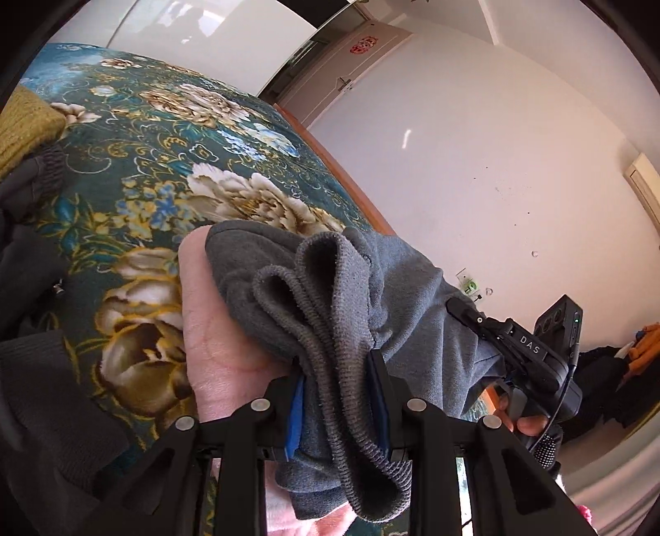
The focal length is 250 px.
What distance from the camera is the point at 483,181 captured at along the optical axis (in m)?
1.436

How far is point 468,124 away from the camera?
56.52 inches

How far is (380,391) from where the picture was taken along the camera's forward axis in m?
0.084

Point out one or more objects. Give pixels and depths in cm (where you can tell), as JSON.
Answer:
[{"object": "pink fleece", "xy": [206, 330], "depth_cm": 12.8}, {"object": "floral bedspread", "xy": [173, 173], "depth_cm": 25.7}, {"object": "grey knit garment", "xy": [413, 297]}]

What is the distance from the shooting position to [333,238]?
12.3cm

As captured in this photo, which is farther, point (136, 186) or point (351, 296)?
point (136, 186)

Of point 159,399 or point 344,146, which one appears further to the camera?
point 344,146

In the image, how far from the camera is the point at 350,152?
2.051 meters

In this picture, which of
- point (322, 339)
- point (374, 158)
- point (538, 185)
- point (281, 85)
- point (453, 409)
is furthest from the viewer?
point (281, 85)

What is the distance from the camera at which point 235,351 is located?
0.123 m

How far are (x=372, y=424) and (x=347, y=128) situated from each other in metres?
2.535

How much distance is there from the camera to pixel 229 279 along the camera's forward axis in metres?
0.134

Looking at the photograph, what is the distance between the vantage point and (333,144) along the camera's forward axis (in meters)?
2.150

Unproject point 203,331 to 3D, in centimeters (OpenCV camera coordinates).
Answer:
(-7.4, 2.3, 12.8)

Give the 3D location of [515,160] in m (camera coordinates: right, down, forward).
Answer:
(1.280, -0.922, 1.280)

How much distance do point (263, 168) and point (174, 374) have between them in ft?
1.412

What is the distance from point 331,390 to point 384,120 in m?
2.369

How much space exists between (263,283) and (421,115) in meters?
2.241
